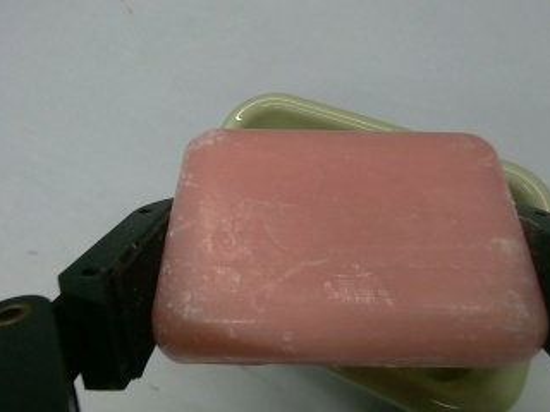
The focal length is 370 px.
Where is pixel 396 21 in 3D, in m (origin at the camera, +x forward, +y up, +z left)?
(0.197, 0.100, -0.066)

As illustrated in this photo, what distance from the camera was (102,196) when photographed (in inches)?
7.23

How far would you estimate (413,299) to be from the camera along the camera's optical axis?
0.210 feet

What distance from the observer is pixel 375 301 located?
65mm

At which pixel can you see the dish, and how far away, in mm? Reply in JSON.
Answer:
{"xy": [535, 184], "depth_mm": 114}

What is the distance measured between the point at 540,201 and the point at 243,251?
100 mm

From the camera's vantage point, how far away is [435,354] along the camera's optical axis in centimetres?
6.3

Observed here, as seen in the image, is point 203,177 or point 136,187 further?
point 136,187

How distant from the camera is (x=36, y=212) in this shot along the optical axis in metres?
0.187

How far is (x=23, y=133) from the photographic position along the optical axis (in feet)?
0.693

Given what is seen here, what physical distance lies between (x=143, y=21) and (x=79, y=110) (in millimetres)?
69

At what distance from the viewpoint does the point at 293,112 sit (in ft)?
0.480

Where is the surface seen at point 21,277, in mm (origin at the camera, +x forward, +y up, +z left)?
(174, -32, 111)

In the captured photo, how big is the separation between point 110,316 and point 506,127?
0.560ft

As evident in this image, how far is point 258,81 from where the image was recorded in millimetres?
197

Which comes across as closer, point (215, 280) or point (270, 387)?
point (215, 280)

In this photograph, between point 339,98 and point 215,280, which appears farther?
point 339,98

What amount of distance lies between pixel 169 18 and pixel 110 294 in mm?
209
